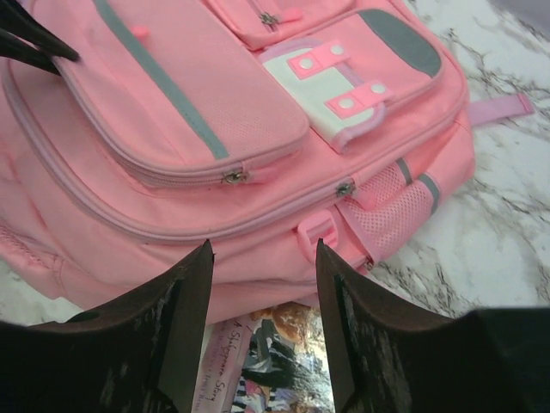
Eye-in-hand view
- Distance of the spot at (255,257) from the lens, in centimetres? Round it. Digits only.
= 22
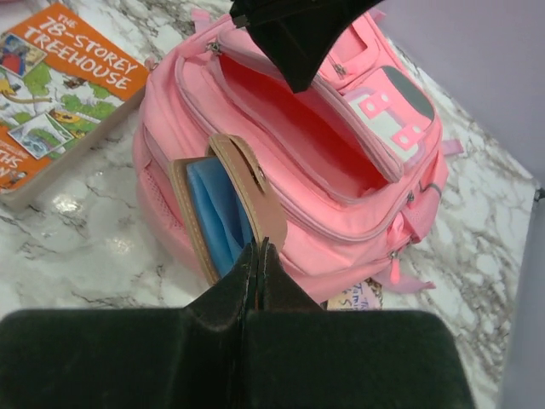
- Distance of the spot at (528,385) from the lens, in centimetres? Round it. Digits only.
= 49
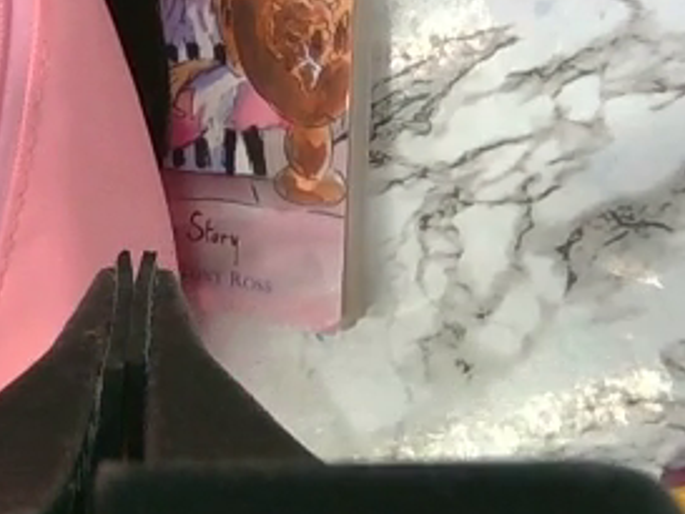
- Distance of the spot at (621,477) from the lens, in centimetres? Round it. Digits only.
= 4
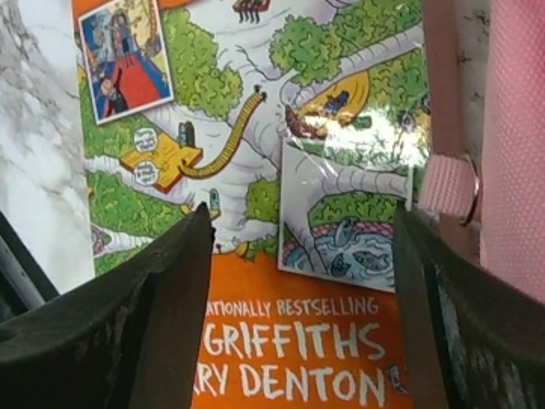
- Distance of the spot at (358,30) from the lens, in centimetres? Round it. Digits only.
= 14
